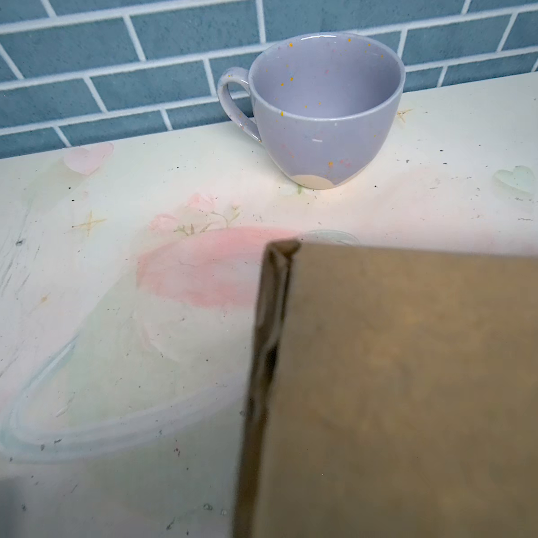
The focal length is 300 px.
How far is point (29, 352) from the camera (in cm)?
22.0
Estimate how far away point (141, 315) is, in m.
0.229
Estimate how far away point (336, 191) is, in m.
0.280
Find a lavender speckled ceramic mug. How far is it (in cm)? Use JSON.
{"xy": [323, 83], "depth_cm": 27.9}
